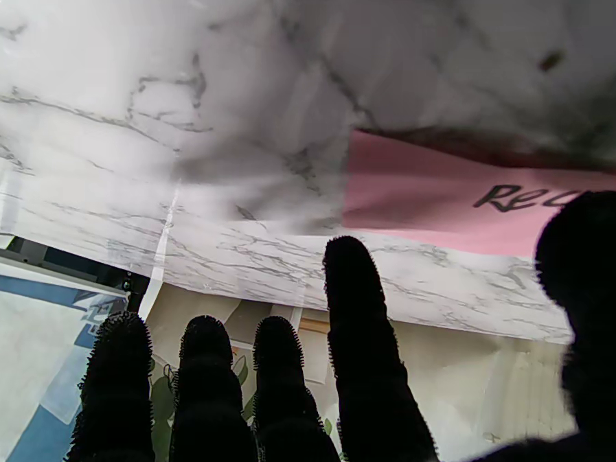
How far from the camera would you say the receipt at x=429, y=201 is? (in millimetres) 126 millimetres
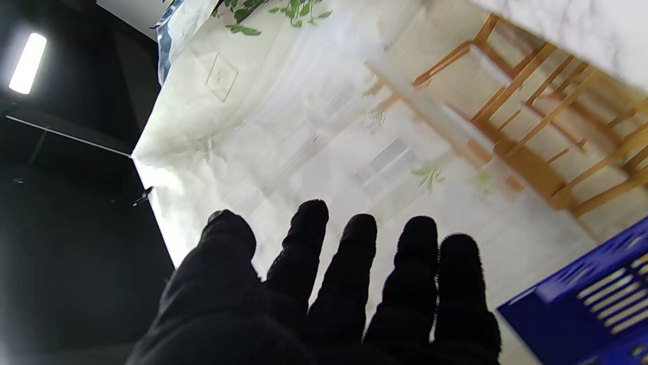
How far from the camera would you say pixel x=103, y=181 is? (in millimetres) 3047 millimetres
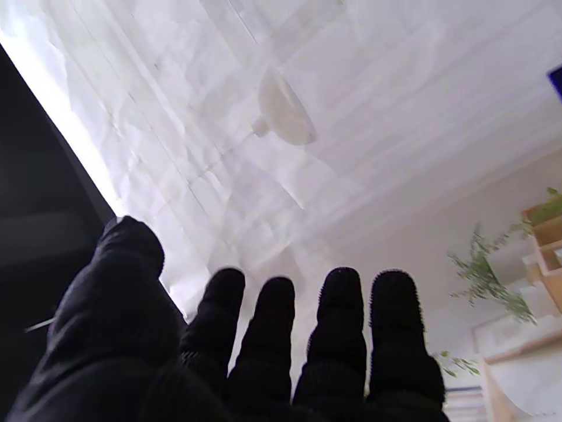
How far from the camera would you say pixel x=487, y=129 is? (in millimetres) 520 millimetres
